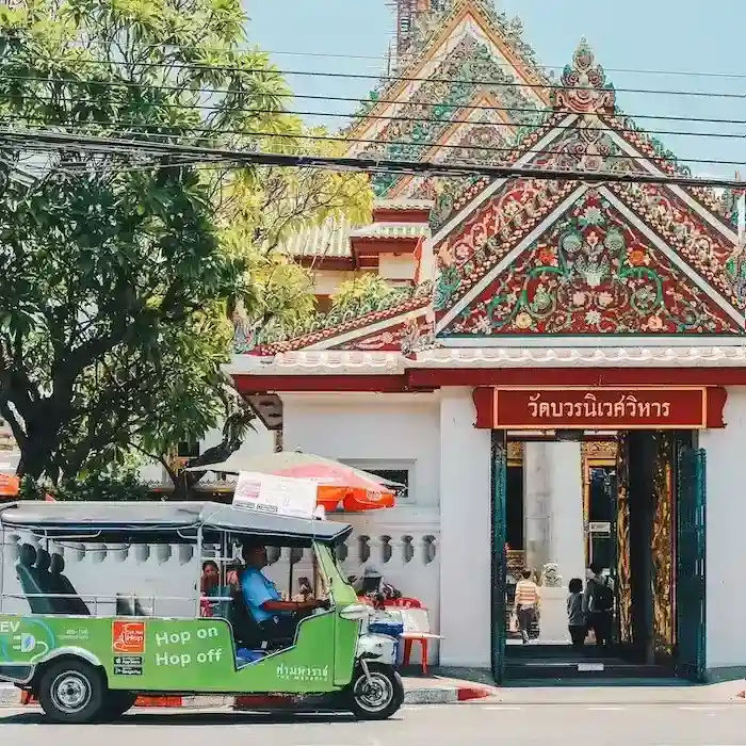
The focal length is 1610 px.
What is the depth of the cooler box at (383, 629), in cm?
1584.4
